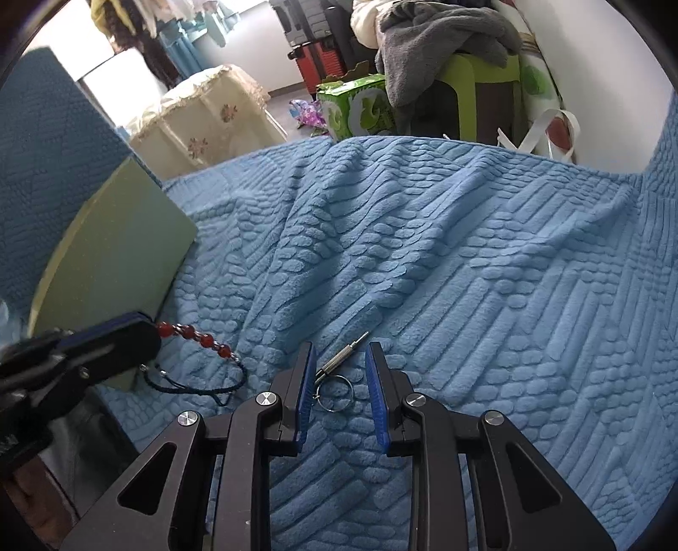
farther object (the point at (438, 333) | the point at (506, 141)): The point at (506, 141)
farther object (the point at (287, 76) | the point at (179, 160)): The point at (287, 76)
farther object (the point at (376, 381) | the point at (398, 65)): The point at (398, 65)
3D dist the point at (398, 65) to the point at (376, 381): 59.2 cm
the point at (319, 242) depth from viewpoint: 16.9 cm
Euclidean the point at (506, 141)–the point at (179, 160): 66.8 cm
